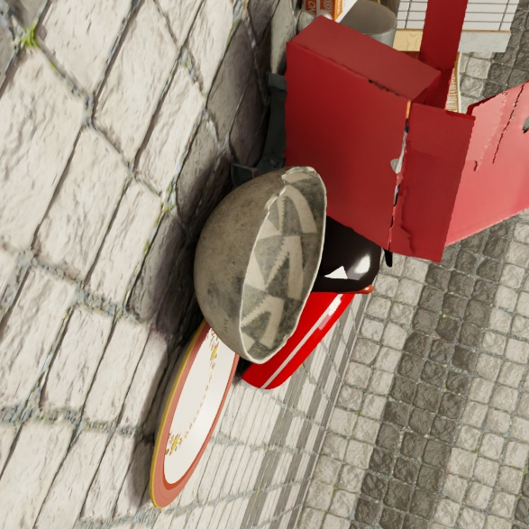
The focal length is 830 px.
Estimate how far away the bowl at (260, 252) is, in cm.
74.6
